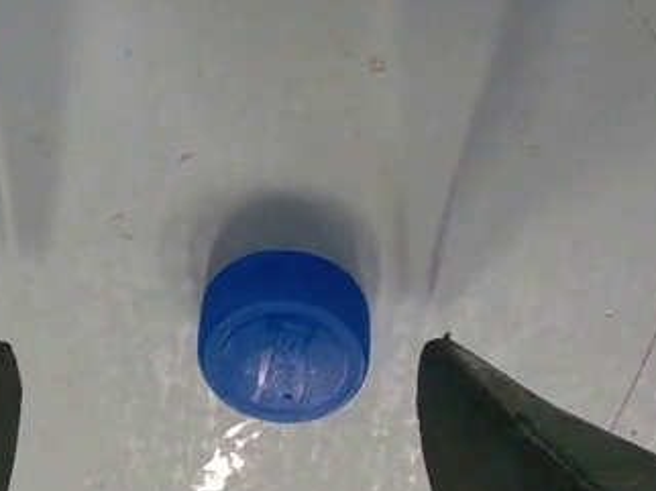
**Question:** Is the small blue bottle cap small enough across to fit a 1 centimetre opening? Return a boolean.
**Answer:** false

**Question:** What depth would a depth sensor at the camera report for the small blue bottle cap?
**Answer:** The small blue bottle cap has a depth from the camera of 14.6 centimetres.

